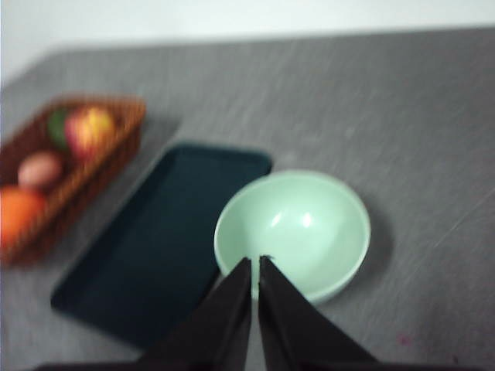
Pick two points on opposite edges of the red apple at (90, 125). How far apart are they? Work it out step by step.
Actual size ≈ 7.9 cm
Endpoints: (69, 147), (106, 110)
Size in pixels = √((106 - 69)² + (147 - 110)²) = 52 px
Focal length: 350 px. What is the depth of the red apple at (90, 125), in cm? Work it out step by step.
Distance = focal length · actual size / size in pixels = 350 · 7.9 / 52 = 53.2 cm
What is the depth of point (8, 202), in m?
0.42
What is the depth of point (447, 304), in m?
0.29
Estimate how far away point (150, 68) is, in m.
0.75
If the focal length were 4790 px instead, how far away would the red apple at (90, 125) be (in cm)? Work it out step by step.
Distance = focal length · actual size / size in pixels = 4790 · 7.9 / 52 = 727.7 cm
